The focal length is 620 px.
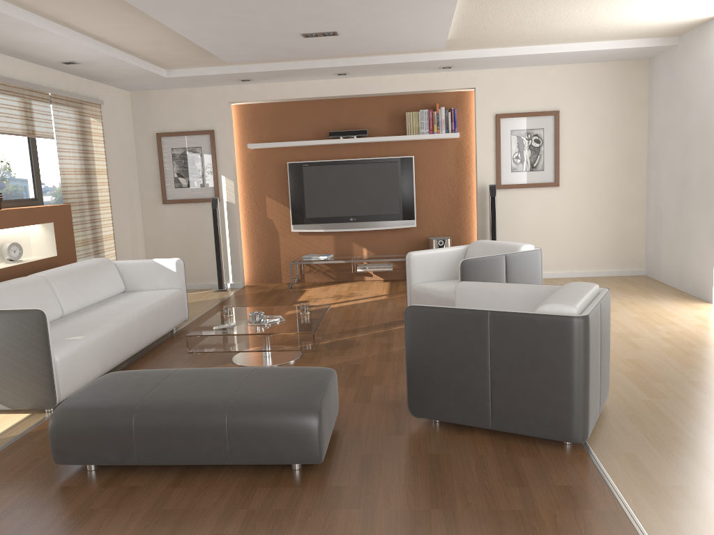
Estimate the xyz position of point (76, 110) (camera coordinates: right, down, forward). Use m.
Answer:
(-2.90, -1.62, 6.39)

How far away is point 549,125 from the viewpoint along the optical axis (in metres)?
7.29

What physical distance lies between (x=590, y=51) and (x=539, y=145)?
1219 mm

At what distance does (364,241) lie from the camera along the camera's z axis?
794cm

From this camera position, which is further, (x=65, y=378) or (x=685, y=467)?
(x=65, y=378)

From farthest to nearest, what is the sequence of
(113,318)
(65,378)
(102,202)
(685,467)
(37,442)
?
(102,202), (113,318), (65,378), (37,442), (685,467)

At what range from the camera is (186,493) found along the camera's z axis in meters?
2.70

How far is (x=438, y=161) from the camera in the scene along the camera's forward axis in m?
7.71

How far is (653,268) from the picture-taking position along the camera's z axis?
23.5ft

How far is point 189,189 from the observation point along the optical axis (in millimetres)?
7776

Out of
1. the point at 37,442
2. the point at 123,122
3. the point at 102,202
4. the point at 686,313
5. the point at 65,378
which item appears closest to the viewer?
the point at 37,442

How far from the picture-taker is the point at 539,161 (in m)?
7.36

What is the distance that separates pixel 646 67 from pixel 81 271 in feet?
21.0

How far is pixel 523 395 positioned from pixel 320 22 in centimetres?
323

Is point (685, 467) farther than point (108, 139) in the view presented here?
No

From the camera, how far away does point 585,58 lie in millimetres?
6831

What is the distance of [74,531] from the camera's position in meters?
2.44

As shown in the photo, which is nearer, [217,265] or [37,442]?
[37,442]

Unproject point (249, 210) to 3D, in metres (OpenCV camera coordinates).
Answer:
(-1.40, -0.75, 8.01)

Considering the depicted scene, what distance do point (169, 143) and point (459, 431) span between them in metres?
5.85

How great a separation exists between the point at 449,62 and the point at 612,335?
136 inches

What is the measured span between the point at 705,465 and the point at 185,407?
2.34 meters

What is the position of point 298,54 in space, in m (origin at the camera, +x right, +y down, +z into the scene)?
(-0.56, -2.03, 5.89)
